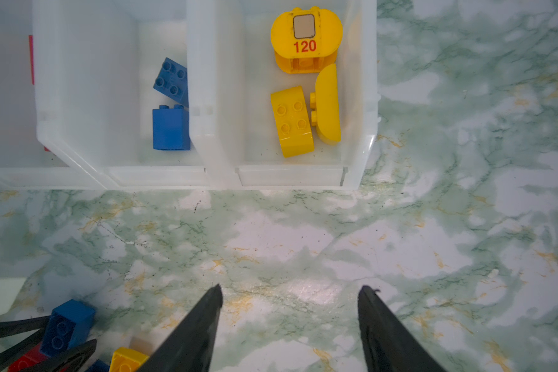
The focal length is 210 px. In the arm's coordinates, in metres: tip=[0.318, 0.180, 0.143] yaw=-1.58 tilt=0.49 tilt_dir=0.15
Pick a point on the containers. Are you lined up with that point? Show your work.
Containers: pixel (289, 180)
Spot straight below the gripper: (295, 230)
Gap right in the picture ≈ -0.003 m
Gap up in the picture ≈ 0.050 m
Picture right, in the arm's axes = (cos(yaw), sin(yaw)) = (cos(-1.58), sin(-1.58)) = (-0.009, -1.000)
Picture up, in the arm's axes = (-sin(yaw), cos(yaw)) = (1.000, -0.009)
Move = gap right * picture right + gap up * picture up = -0.003 * (-0.009, -1.000) + 0.050 * (1.000, -0.009) = (0.050, 0.003) m
Target = tip + move = (0.318, 0.180) + (0.050, 0.003) = (0.368, 0.183) m
Length of the move = sqrt(0.050^2 + 0.003^2) = 0.050 m
Lined up (within 0.02 m)? 0.050 >= 0.02, so no
